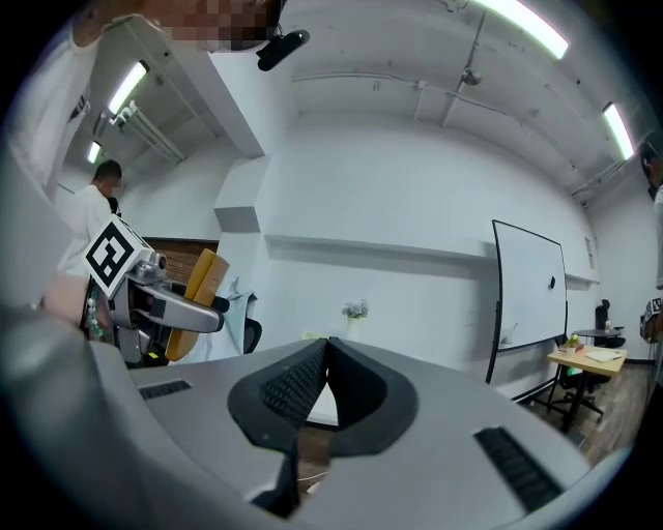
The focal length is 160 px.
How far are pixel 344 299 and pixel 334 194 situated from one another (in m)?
0.80

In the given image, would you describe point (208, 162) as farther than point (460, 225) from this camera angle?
Yes

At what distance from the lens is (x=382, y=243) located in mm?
1027

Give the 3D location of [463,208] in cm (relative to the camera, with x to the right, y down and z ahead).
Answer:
(108.7, -44.5, 103.8)

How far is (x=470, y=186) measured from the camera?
3.561 feet

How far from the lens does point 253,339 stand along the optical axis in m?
0.64

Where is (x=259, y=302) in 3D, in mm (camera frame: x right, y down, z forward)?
(-569, 318, 1133)

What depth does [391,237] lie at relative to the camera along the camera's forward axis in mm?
1026

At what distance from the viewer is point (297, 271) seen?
3.927ft

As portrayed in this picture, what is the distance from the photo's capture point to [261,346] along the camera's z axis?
1069 mm

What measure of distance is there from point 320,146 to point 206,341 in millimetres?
1707

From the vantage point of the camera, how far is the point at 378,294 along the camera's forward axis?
3.652 ft

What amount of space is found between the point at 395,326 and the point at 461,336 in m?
0.60

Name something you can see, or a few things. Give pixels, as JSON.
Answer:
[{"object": "calculator", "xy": [206, 274]}]

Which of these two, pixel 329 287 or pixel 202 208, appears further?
pixel 202 208

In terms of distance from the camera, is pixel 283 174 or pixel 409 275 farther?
pixel 283 174

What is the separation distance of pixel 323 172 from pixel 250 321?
3.971 ft

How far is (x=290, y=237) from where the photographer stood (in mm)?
1125
